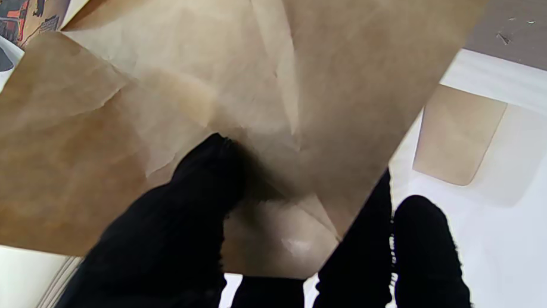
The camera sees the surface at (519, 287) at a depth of 13.0 inches.
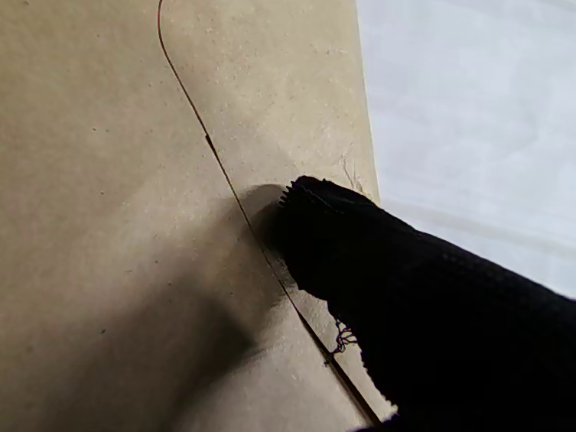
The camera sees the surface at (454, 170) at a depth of 22.7 inches.
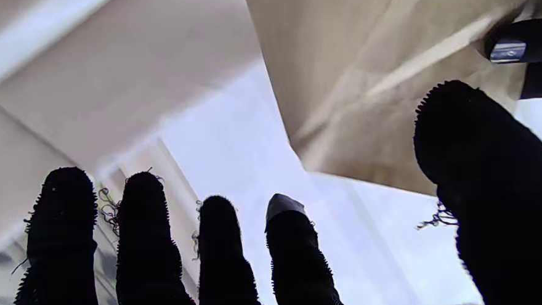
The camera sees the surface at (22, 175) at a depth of 19.3 inches.
